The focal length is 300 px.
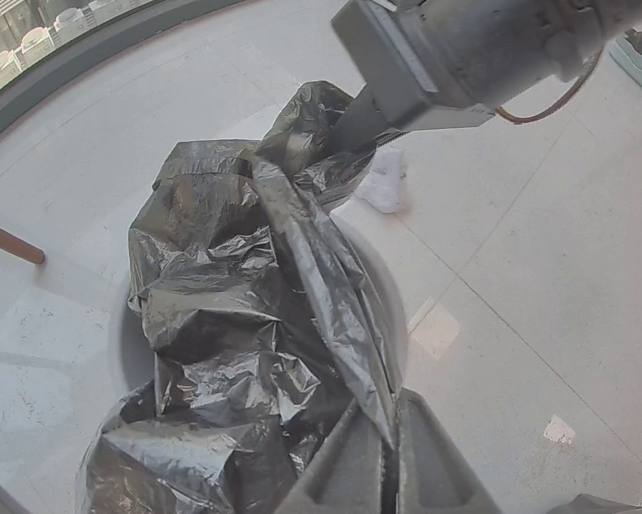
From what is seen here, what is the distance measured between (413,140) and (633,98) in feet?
4.215

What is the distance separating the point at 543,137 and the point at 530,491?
2.686ft

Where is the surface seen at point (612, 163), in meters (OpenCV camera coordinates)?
(0.877, -0.280, 0.628)

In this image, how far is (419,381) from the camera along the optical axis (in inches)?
17.57

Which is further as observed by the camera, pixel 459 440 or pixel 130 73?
pixel 130 73

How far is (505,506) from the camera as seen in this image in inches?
14.54

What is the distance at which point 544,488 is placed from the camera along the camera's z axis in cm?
37.5

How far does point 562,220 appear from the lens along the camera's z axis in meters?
0.550

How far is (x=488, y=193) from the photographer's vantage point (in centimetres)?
56.4

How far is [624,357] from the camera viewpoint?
451 mm

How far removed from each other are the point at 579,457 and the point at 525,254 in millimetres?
435

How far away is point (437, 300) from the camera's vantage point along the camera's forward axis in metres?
0.491

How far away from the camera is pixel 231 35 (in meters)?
0.658

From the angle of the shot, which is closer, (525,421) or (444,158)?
(525,421)

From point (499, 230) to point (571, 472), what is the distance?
1.693 feet

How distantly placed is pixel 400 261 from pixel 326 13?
75.4 cm

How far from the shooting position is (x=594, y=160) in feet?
2.037

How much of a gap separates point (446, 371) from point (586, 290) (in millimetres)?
387

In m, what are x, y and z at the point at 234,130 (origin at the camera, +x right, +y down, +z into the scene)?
(-0.176, -0.243, 0.566)

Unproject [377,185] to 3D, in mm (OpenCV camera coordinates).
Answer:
(93, -121, 494)

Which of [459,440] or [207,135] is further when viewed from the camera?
[207,135]
